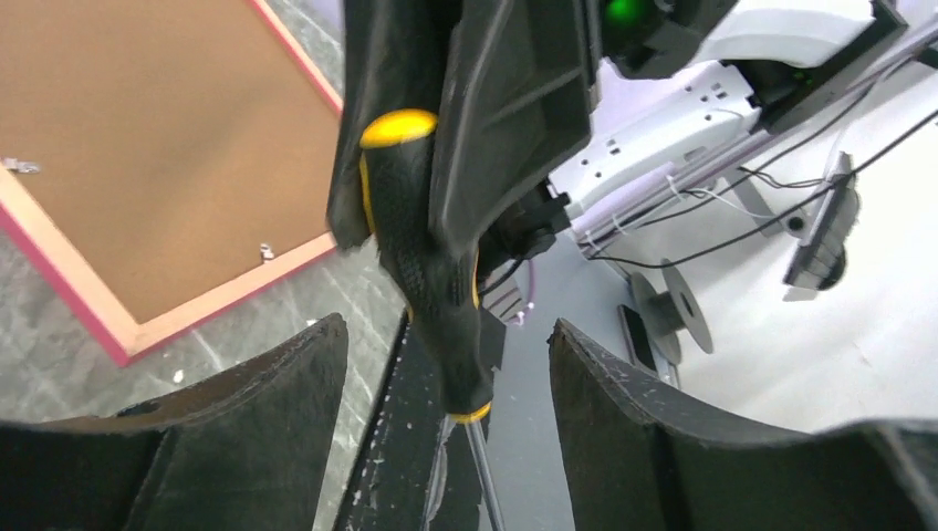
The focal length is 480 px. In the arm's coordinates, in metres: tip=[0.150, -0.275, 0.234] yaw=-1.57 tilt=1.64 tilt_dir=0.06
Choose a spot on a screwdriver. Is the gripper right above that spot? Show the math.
Screwdriver: at (431, 273)
Spot straight below the gripper: (448, 324)
Gap right in the picture ≈ -0.019 m
Gap up in the picture ≈ -0.002 m
Picture right, in the arm's axes = (cos(yaw), sin(yaw)) = (cos(-1.57), sin(-1.57)) = (0.001, -1.000)
Picture up, in the arm's axes = (-sin(yaw), cos(yaw)) = (1.000, 0.001)
Move = gap right × picture right + gap up × picture up = -0.019 × (0.001, -1.000) + (-0.002) × (1.000, 0.001) = (-0.002, 0.019) m
Goal = tip + move = (0.150, -0.275) + (-0.002, 0.019) = (0.148, -0.256) m
Distance to move = √((-0.002)² + 0.019²) = 0.019 m
Lined up (within 0.02 m)? 0.019 < 0.02, so yes
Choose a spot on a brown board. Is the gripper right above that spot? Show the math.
Brown board: at (170, 116)
Spot straight below the gripper: (448, 324)
Gap right in the picture ≈ -0.132 m
Gap up in the picture ≈ 0.259 m
Picture right, in the arm's axes = (cos(yaw), sin(yaw)) = (cos(-1.57), sin(-1.57)) = (0.001, -1.000)
Picture up, in the arm's axes = (-sin(yaw), cos(yaw)) = (1.000, 0.001)
Move = gap right × picture right + gap up × picture up = -0.132 × (0.001, -1.000) + 0.259 × (1.000, 0.001) = (0.259, 0.132) m
Goal = tip + move = (0.150, -0.275) + (0.259, 0.132) = (0.409, -0.143) m
Distance to move = √(0.259² + 0.132²) = 0.291 m
Lined up (within 0.02 m)? 0.291 ≥ 0.02, so no
